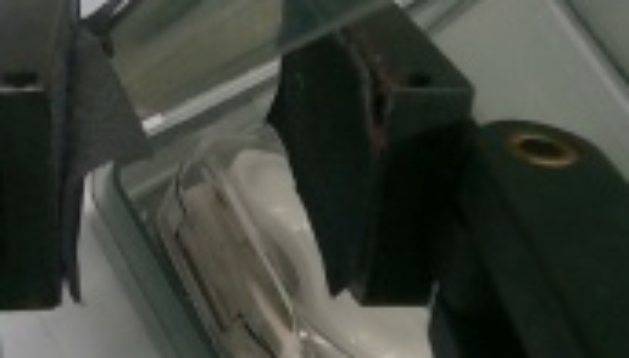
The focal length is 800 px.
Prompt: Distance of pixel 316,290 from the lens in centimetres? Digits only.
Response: 13.3

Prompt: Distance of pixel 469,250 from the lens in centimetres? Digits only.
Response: 8.6

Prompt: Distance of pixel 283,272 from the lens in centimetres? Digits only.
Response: 13.2

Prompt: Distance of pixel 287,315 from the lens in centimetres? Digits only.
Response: 12.8

